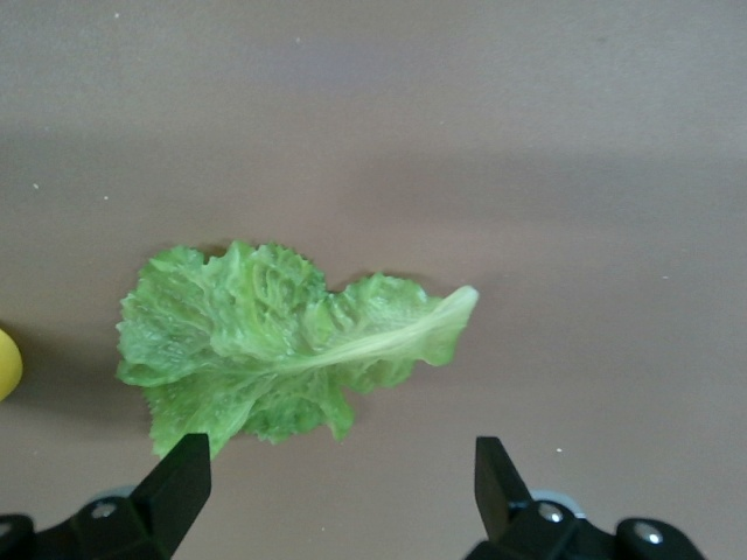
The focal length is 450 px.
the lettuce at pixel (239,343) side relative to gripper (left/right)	left
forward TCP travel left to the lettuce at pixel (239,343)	4.2 centimeters
